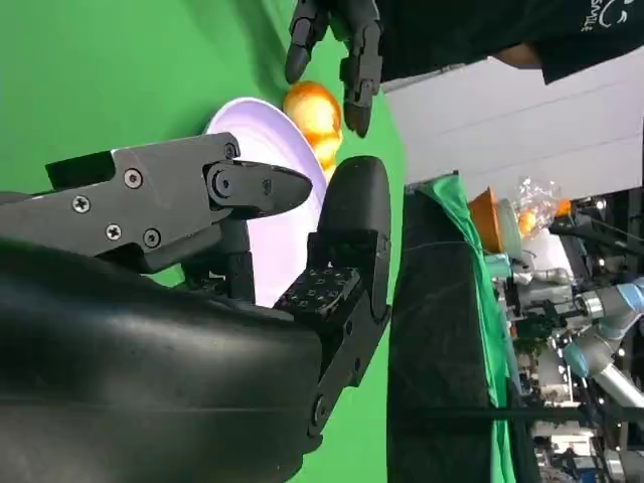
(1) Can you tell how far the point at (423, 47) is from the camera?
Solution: 74.6 cm.
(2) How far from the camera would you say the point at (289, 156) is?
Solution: 40.1 cm.
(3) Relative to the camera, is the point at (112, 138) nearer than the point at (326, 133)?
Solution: Yes.
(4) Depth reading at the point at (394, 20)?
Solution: 72.5 cm.
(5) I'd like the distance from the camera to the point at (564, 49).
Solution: 70.6 cm.
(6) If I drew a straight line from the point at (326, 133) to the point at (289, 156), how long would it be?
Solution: 5.8 cm.
